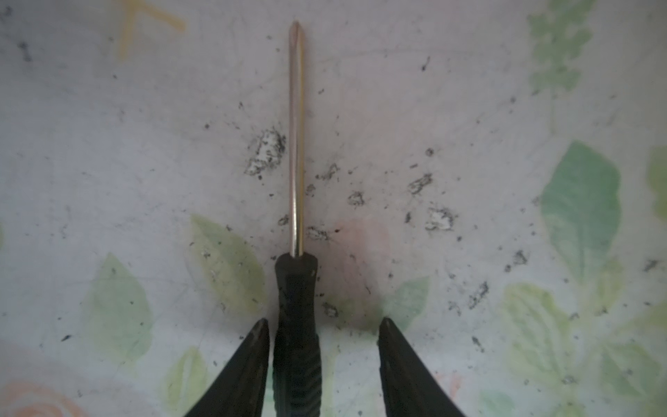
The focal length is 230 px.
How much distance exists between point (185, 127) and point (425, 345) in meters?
0.129

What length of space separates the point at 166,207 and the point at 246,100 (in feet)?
0.162

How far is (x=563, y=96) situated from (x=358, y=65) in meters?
0.074

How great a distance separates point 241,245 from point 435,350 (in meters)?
0.095

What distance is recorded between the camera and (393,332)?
82 millimetres

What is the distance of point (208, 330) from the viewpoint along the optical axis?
102 mm

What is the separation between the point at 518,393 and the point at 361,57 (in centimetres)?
15.4

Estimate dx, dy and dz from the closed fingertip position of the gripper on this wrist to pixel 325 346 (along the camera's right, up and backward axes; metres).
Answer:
(0.000, -0.010, -0.012)

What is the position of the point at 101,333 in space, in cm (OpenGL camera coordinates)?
(-9.7, -5.3, -10.1)

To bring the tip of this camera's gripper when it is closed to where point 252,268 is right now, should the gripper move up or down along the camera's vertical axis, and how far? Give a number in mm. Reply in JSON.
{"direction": "up", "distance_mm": 25}

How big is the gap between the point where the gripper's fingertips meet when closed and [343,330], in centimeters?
1.3

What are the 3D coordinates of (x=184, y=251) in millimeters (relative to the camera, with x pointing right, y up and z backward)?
(-57, -19, -94)

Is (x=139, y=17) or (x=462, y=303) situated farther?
(x=462, y=303)

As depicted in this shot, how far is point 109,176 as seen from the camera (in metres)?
0.088

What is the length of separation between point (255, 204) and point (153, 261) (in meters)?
0.048

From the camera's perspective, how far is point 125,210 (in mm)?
90

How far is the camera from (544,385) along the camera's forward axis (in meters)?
0.108

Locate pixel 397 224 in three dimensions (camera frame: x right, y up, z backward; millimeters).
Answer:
(28, -8, -93)

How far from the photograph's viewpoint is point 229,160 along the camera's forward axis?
0.287 feet

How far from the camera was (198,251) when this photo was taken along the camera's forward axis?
0.094m

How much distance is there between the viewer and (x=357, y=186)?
9.0 cm

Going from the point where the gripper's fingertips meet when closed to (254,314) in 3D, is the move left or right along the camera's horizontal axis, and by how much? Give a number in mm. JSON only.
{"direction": "left", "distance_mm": 31}

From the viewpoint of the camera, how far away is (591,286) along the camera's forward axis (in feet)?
0.321
